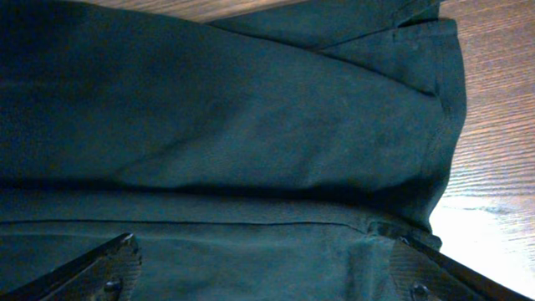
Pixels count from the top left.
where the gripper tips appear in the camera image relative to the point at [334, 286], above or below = above
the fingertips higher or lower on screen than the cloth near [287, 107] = lower
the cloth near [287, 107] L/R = right
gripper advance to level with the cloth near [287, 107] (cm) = 12.5
